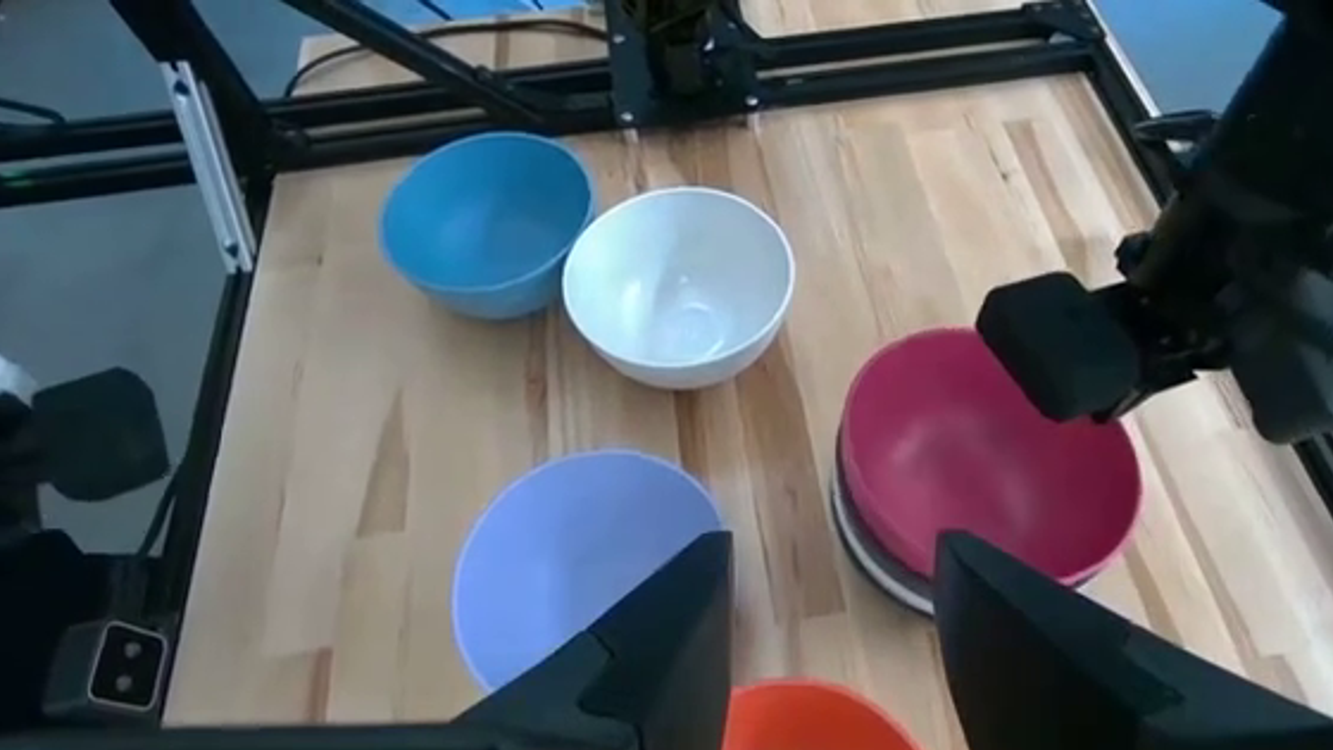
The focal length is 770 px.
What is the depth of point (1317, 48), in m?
0.258
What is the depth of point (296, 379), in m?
0.556
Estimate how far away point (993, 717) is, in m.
0.084
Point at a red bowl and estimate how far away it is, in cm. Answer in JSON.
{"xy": [958, 463], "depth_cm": 44.8}
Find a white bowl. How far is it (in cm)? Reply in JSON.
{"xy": [677, 270], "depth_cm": 55.9}
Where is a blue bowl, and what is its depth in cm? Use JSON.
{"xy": [486, 205], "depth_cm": 58.8}
